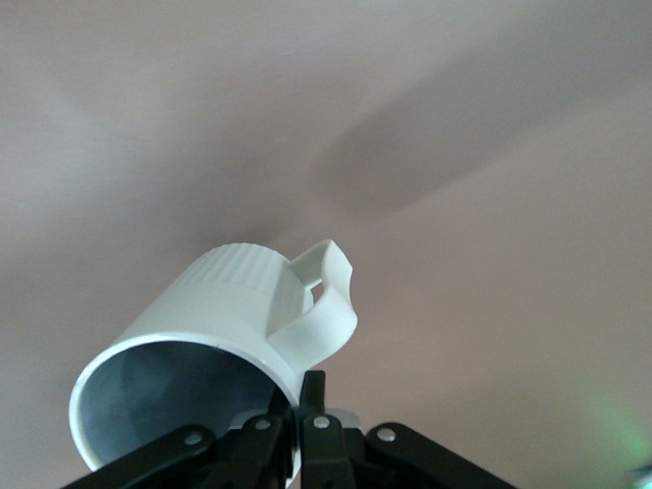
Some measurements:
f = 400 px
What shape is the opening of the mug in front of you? Round
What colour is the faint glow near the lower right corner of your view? Green
Estimate depth: pixel column 264, row 449. I need it in inches. 4.1
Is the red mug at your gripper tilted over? The mug is tilted over, but it is white, not red.
Estimate the camera's range to the cup @ column 219, row 326. I need it in inches. 5.2
What's the camera's distance to pixel column 158, row 53? I need it in inches. 11.1
Which sits further from the lens, pixel column 574, row 394 or pixel column 326, row 100? pixel column 574, row 394
